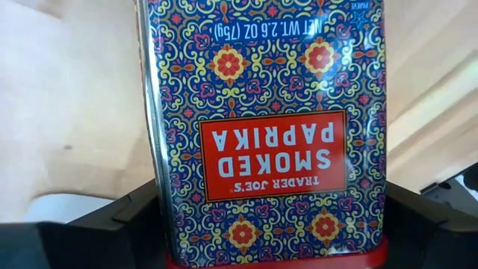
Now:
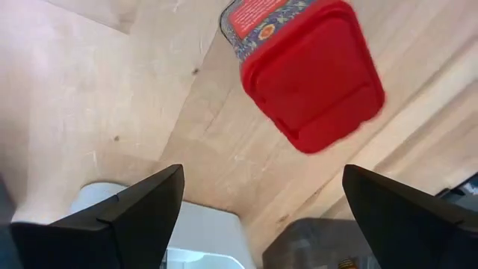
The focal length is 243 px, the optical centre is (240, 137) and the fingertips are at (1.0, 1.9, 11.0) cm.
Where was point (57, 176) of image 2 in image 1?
[7, 192]
